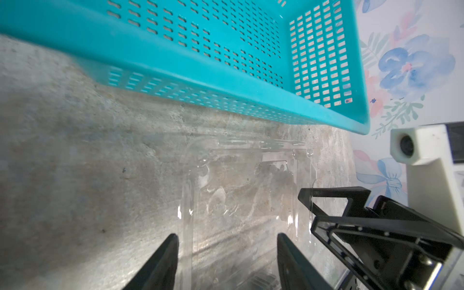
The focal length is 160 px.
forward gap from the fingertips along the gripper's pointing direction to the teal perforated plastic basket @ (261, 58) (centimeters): 23
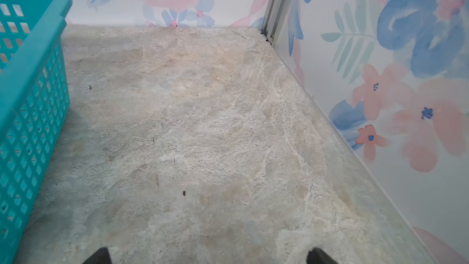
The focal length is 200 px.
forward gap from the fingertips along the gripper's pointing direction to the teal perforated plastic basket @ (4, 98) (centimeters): 6
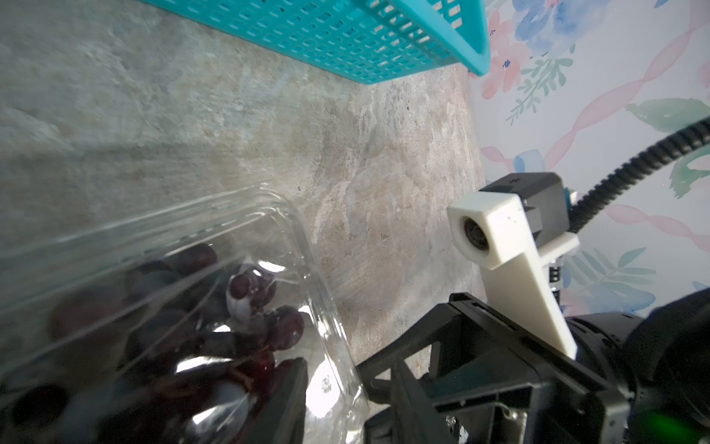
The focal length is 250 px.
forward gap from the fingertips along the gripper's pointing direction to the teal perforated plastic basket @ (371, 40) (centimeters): 14
